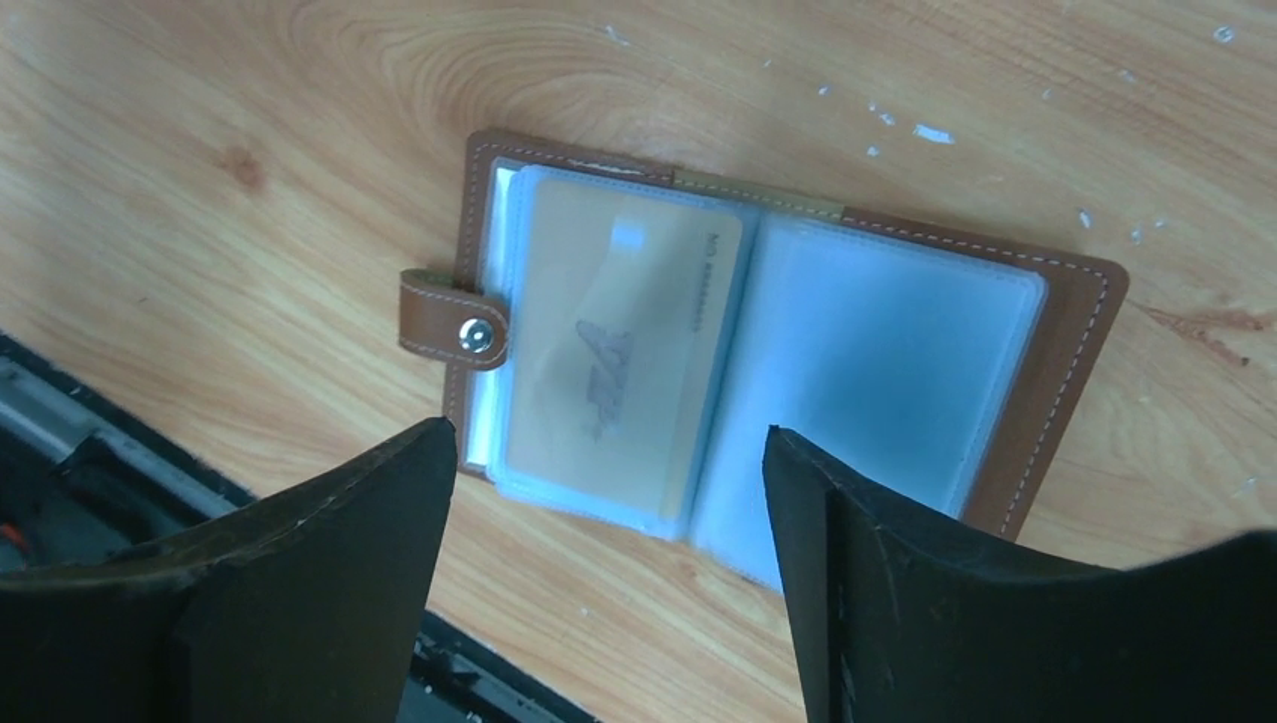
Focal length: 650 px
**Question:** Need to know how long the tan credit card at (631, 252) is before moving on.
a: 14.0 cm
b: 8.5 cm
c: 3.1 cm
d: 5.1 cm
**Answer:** b

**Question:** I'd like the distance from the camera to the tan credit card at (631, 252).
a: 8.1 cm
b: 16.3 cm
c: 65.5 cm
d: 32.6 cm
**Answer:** b

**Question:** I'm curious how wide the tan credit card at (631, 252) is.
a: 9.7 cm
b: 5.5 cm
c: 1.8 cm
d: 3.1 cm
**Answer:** b

